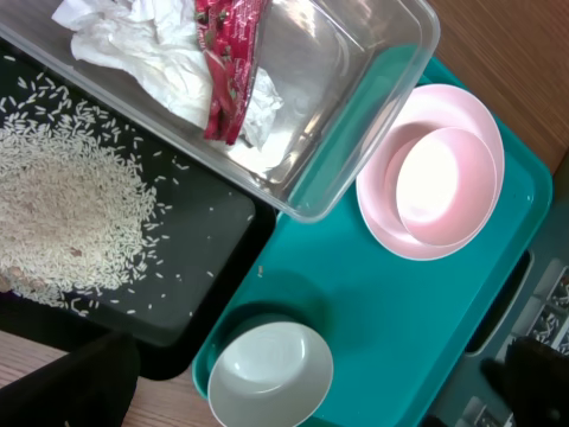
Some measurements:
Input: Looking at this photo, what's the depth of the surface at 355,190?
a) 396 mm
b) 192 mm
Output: a
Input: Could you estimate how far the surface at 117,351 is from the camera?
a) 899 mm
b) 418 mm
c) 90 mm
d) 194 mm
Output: c
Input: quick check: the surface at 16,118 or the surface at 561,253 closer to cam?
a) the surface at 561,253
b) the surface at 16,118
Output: b
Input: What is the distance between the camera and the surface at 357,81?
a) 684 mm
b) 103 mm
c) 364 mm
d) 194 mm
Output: c
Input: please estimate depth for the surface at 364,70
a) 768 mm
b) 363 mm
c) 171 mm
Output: b
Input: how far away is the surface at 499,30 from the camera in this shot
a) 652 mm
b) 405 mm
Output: b
